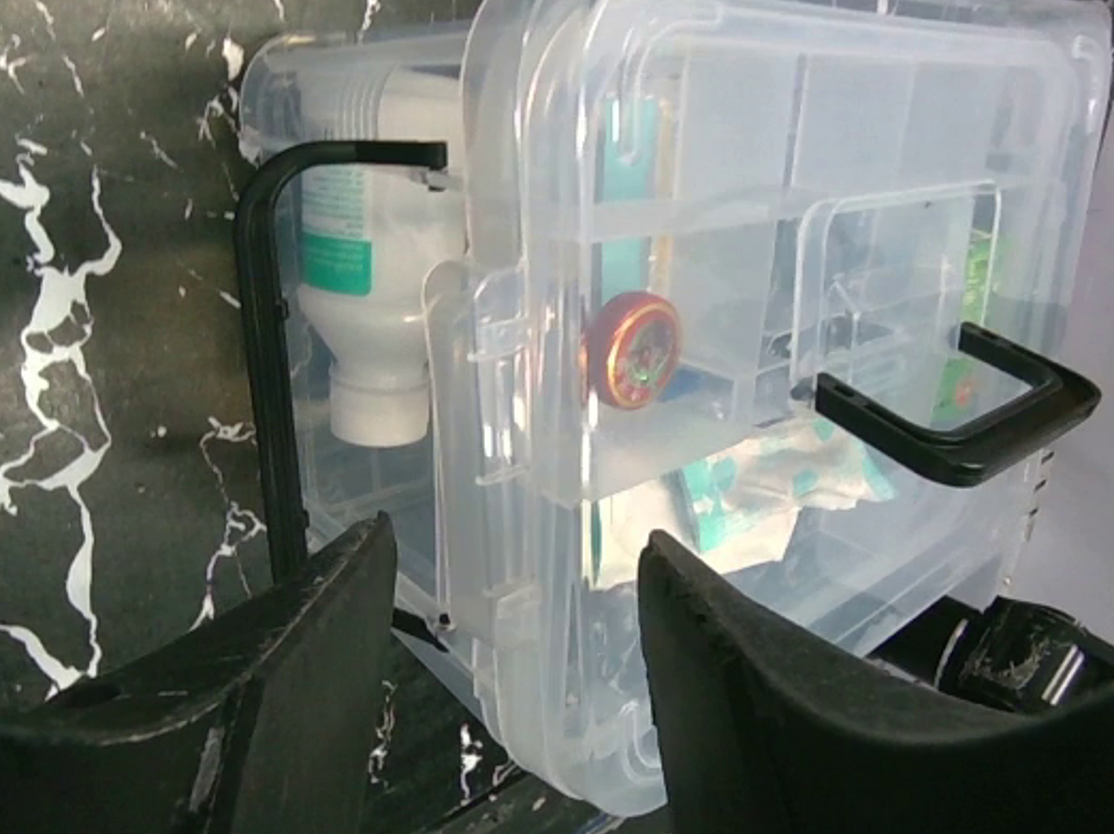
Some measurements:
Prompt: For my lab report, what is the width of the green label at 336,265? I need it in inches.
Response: 0.6 inches

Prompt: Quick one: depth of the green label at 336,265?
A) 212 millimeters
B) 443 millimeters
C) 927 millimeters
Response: A

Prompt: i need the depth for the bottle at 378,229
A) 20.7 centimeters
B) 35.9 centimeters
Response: A

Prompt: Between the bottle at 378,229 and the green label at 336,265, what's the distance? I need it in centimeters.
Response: 1.5 centimeters

